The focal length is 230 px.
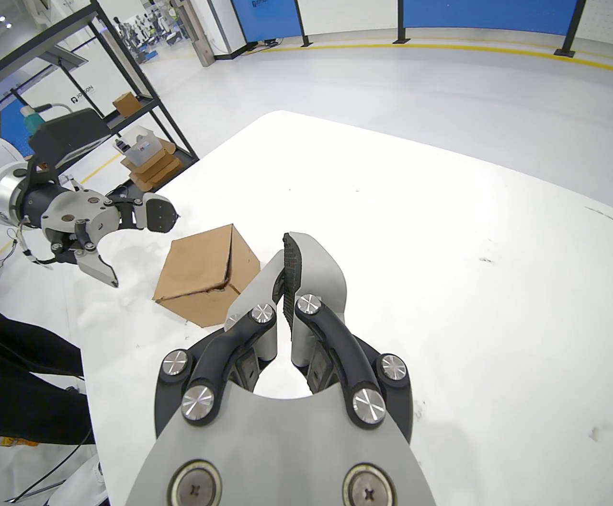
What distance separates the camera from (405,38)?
84.16 inches

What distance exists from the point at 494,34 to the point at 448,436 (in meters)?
2.867

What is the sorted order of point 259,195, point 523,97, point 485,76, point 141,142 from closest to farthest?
point 259,195
point 141,142
point 523,97
point 485,76

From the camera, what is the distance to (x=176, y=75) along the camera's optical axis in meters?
3.757

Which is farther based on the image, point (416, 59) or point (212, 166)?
point (416, 59)

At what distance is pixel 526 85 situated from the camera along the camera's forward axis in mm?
1315

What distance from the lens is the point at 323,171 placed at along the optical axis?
0.393m

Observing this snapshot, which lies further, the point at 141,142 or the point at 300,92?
the point at 300,92

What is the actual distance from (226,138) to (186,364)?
219.1 cm

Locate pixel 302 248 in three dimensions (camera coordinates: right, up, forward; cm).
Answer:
(0.2, 0.1, 10.4)

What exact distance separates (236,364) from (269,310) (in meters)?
0.021

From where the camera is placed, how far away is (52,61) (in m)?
1.644

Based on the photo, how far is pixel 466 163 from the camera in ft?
1.032

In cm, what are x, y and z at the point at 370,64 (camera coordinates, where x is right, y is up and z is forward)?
(66.4, 169.2, 203.5)

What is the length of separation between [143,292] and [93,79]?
3909mm

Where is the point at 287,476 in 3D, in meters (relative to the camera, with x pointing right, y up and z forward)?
(-0.002, -0.049, 0.049)

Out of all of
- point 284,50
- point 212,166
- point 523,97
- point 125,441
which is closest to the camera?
point 125,441

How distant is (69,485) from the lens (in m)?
0.505

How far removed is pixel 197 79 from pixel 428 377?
4502 millimetres

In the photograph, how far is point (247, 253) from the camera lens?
11.04 inches

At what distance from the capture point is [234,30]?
11.038 ft

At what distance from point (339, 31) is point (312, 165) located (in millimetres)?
3155

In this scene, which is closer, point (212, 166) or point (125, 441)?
point (125, 441)
